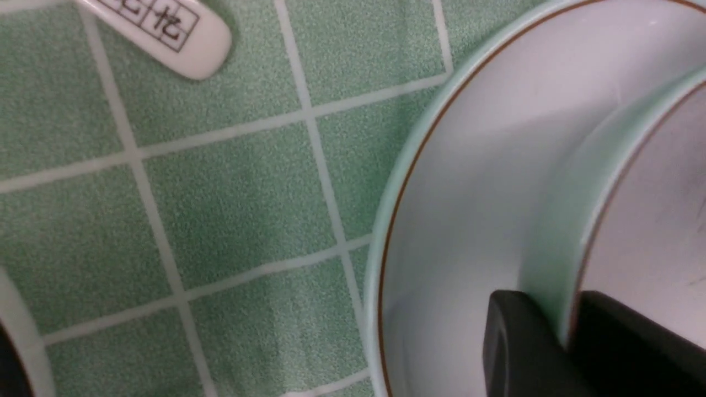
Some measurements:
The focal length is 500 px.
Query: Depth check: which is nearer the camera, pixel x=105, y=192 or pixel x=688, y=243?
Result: Pixel x=105, y=192.
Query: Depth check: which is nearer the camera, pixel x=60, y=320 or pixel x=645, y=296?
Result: Pixel x=60, y=320.
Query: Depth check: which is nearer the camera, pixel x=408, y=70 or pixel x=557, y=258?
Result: Pixel x=557, y=258.
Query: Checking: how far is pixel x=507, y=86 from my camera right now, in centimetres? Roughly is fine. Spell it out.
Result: Thirteen centimetres.
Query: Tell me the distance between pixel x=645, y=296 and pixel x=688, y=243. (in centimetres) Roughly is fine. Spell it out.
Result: Two centimetres.
